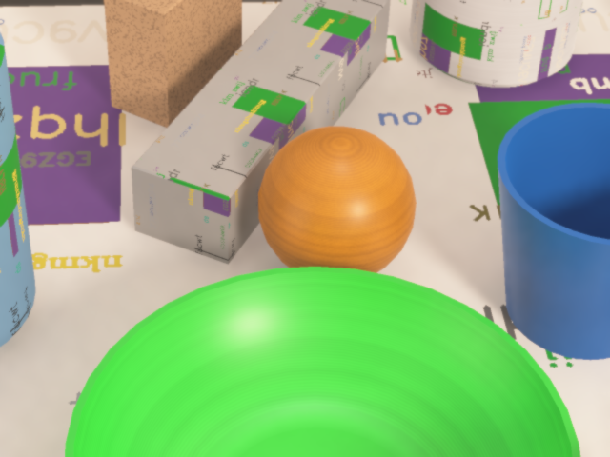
Q1. Edge to edge, how wide is the ball? Reply in plain English.
A1. The ball is roughly 65 mm across.

Q2. From the camera, how far is the box @ (254,121)? Reply in plain English.
A2. The estimated depth of the box @ (254,121) from the camera is 624 mm.

Q3. Quick one: depth of the ball? Reply in plain English.
A3. The estimated depth of the ball from the camera is 558 mm.

